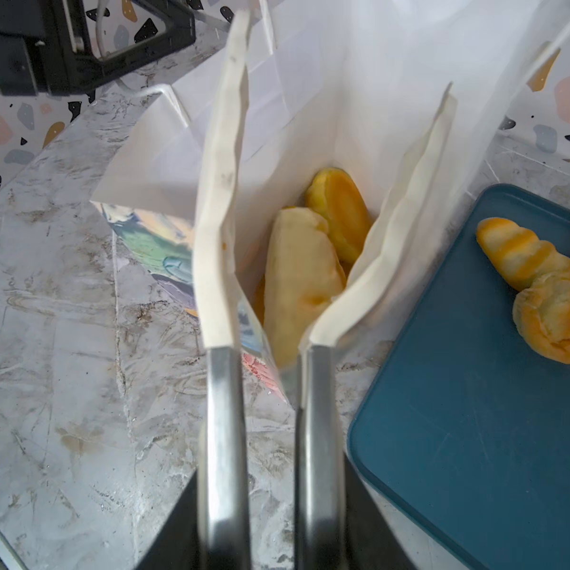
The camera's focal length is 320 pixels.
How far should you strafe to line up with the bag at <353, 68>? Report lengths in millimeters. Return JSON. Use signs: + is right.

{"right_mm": 59}

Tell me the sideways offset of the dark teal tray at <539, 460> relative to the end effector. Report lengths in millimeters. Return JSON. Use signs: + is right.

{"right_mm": 255}

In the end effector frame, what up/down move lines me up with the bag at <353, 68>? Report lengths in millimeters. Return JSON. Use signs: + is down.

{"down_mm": -113}

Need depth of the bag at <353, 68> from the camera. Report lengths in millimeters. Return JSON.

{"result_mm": 226}

